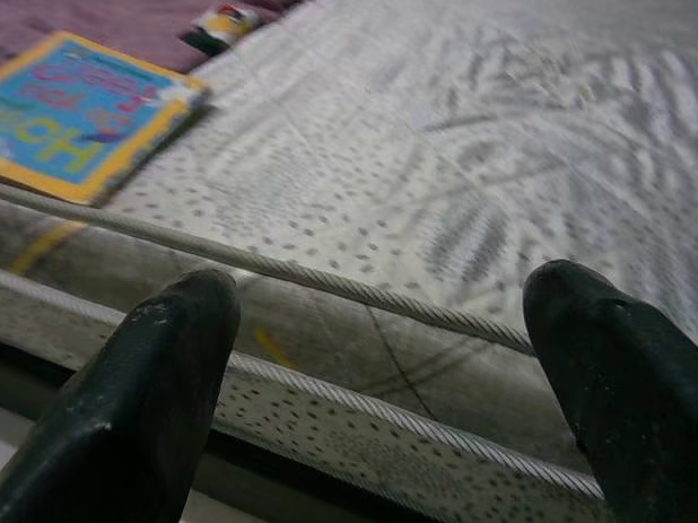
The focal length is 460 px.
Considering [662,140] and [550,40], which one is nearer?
[662,140]

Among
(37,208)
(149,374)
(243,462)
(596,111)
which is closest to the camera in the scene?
(149,374)

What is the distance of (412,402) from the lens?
0.933ft

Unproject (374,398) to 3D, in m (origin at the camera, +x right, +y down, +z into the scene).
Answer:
(0.016, 0.089, 0.298)

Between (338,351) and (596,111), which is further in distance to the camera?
(596,111)

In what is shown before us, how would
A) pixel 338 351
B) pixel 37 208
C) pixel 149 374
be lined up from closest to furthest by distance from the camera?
1. pixel 149 374
2. pixel 338 351
3. pixel 37 208

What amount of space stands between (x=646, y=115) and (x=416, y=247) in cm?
34.3

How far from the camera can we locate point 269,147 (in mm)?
419

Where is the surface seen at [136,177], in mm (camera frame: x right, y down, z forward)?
(-177, -69, 383)

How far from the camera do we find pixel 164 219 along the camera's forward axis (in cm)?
34.4

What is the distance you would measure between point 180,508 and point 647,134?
0.52 meters

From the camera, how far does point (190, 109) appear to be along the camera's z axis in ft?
1.45

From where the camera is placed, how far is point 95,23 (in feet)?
1.95

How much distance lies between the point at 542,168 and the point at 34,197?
0.41 metres

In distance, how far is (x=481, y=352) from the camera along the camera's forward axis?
0.879 ft

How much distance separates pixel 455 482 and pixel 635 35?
695 mm

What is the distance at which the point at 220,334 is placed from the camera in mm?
91

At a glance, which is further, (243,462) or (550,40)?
(550,40)

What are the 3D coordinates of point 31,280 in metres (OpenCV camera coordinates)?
(-0.254, 0.015, 0.367)

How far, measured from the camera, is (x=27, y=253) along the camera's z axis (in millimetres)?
356

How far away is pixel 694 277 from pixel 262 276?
289 millimetres

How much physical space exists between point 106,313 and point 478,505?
31.4 cm

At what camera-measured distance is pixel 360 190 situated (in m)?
0.37
